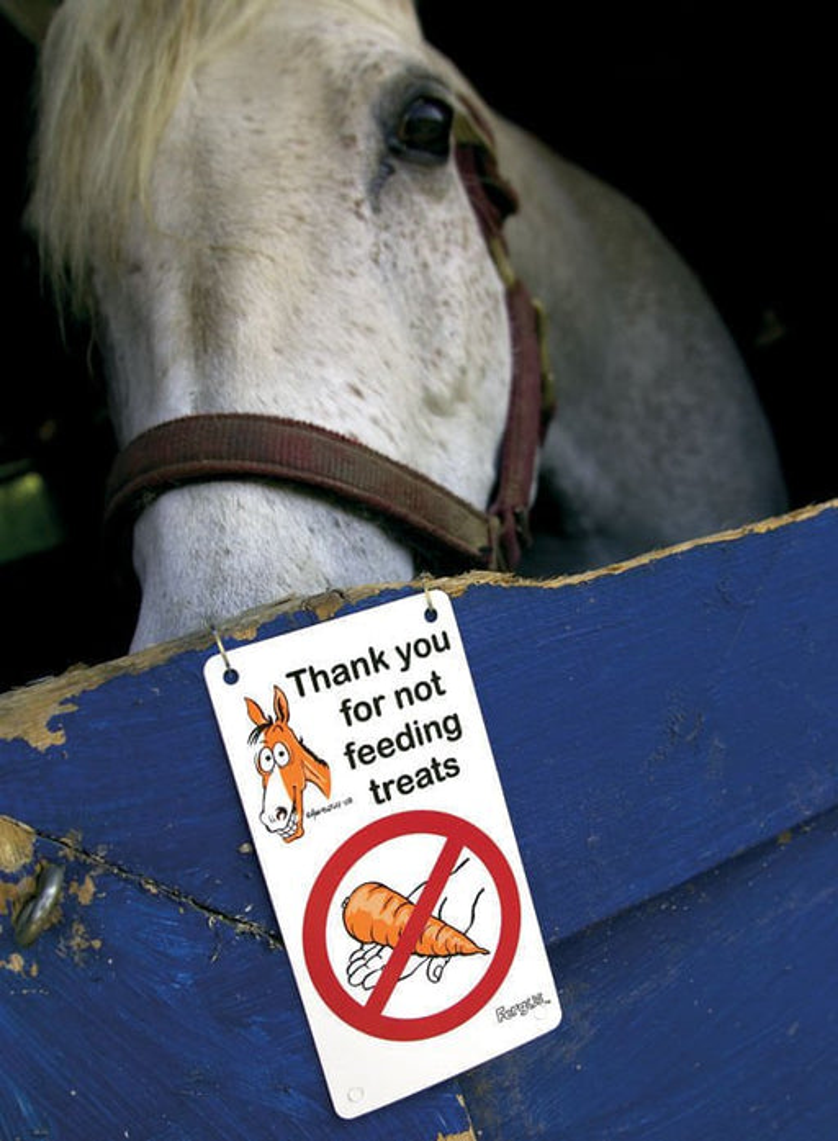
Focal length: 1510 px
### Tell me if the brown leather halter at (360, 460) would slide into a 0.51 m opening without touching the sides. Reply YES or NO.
YES

